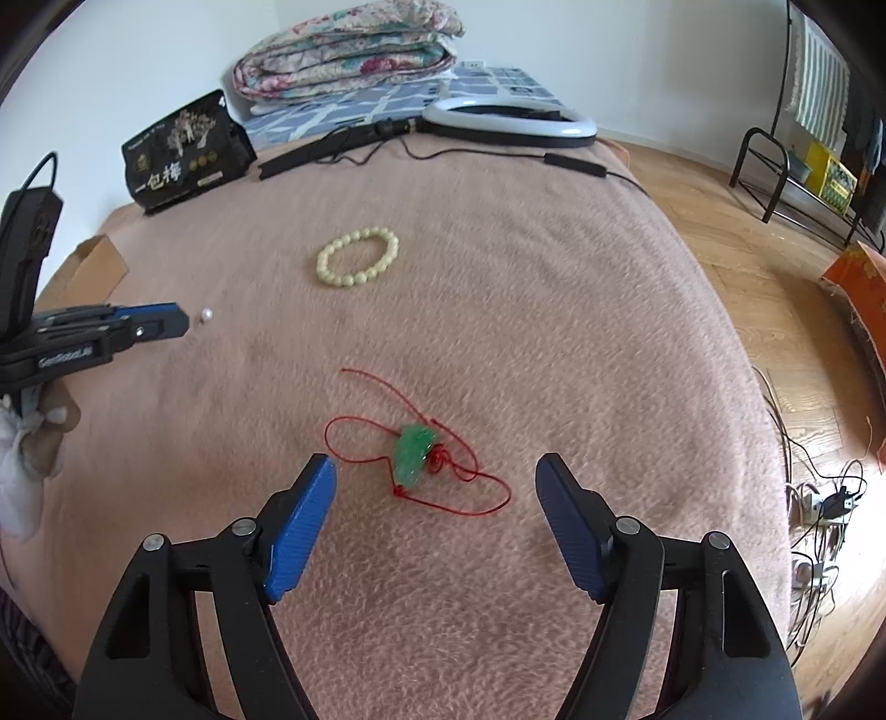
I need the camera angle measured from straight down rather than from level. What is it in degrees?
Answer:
35 degrees.
